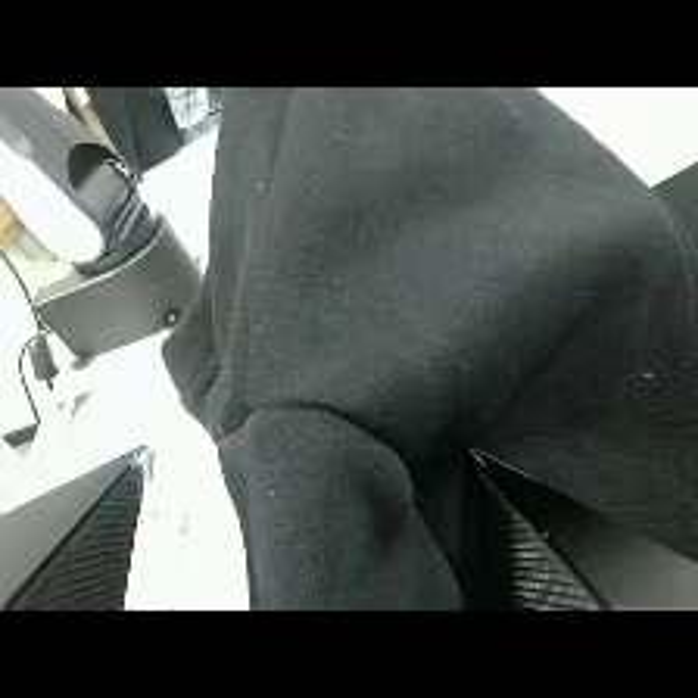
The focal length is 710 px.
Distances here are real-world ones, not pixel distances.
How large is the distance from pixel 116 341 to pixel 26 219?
0.141 meters

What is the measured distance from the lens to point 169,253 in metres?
0.661

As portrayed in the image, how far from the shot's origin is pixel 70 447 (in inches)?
24.14

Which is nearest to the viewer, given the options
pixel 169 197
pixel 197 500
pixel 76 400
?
pixel 197 500

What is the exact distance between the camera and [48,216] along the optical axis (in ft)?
1.936

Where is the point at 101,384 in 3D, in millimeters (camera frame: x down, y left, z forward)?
(-2, 187, 664)

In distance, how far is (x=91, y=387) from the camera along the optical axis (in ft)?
2.187

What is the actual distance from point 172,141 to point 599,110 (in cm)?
70.5

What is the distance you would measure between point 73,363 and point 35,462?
0.404 ft

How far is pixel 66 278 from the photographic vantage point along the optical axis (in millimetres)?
664

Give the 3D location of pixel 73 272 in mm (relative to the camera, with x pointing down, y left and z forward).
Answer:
(-107, 215, 668)

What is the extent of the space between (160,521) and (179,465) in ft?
0.156

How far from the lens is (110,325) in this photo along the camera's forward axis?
2.203 ft

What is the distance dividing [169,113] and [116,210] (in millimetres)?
544

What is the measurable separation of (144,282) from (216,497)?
0.828ft

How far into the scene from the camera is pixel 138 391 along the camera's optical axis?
2.050ft

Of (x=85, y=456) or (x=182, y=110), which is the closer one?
(x=85, y=456)

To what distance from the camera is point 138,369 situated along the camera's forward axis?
2.131ft

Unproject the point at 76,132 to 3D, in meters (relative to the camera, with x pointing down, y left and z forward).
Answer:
(-0.217, 0.193, 0.609)

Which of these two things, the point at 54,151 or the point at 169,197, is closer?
the point at 54,151

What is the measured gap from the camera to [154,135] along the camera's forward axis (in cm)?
111.0

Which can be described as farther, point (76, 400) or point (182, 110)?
point (182, 110)

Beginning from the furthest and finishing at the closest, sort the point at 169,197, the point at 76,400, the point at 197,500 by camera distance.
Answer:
1. the point at 169,197
2. the point at 76,400
3. the point at 197,500
